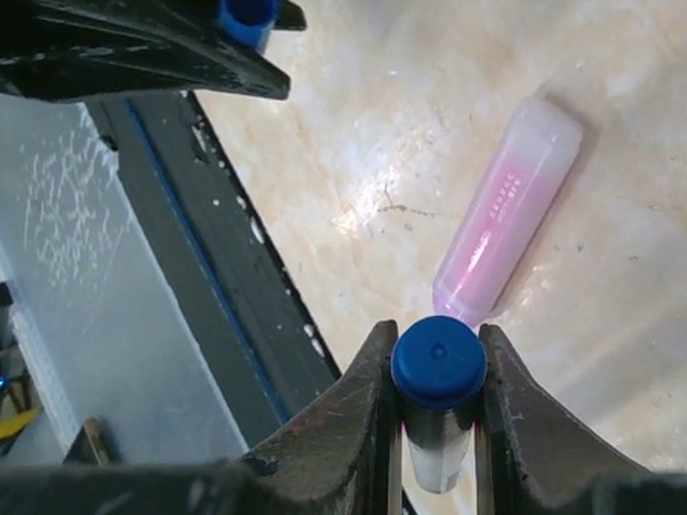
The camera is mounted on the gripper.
From the camera, how far is the point at column 51, row 155, in cm? Number only.

56.9

By what amount is the point at column 358, row 65 deeper than the point at column 581, row 353, in cm? Number only.

5.3

which one is more distant the point at column 333, row 180 or the point at column 31, row 152

point at column 31, row 152

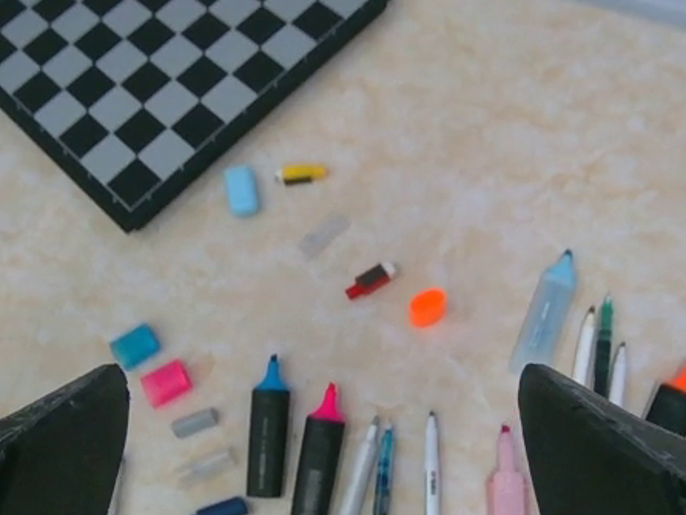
From the camera, how far is the point at column 363, row 472, in cm? Number only.

44.5

By what amount is the point at column 17, row 53 deeper than the point at column 623, row 212, in cm? Number only.

10.8

which one is more distant the point at column 450, row 494 or the point at column 3, row 161

point at column 3, row 161

